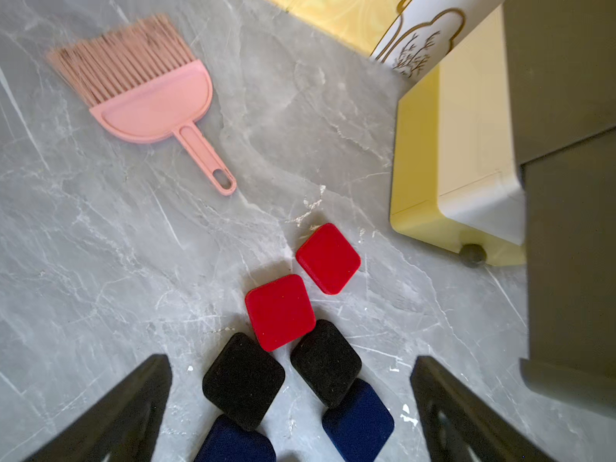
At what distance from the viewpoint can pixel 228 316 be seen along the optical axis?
24.5 centimetres

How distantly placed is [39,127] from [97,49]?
0.089m

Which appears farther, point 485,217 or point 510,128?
point 485,217

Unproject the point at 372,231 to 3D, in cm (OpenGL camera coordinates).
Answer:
(8.0, -0.1, -33.2)

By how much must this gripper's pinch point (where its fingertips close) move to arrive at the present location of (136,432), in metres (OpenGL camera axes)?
(-0.046, -0.011, 0.018)

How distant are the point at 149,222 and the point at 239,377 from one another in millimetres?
153

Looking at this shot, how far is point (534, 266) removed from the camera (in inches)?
7.37

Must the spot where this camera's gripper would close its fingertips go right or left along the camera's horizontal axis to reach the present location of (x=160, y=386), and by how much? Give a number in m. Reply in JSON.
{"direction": "left", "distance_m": 0.044}

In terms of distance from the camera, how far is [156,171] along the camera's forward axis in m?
0.240

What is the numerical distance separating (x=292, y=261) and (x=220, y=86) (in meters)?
0.204

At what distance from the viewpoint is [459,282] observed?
0.374 metres

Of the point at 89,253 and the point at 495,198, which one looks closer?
the point at 89,253

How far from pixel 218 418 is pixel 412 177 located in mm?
308

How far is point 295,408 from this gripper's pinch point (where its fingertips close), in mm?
194

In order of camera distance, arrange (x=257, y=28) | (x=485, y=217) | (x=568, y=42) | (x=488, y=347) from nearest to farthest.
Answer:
(x=568, y=42) < (x=485, y=217) < (x=257, y=28) < (x=488, y=347)

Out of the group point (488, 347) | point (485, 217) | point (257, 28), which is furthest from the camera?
point (488, 347)

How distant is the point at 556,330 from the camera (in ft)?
0.550

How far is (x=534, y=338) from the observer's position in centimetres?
17.6

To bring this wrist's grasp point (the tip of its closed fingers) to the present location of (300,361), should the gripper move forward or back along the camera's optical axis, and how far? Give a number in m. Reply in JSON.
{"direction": "forward", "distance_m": 0.148}

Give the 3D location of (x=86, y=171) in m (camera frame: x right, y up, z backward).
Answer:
(-0.200, 0.051, -0.216)

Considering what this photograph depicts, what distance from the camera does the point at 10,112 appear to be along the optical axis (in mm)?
200

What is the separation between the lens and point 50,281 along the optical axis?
7.57 inches

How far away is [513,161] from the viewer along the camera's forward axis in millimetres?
216

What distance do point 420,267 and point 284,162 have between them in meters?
0.216

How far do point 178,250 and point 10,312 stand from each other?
0.408 feet

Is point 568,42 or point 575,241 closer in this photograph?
point 575,241

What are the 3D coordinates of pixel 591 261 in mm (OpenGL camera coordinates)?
(161, -16, -162)
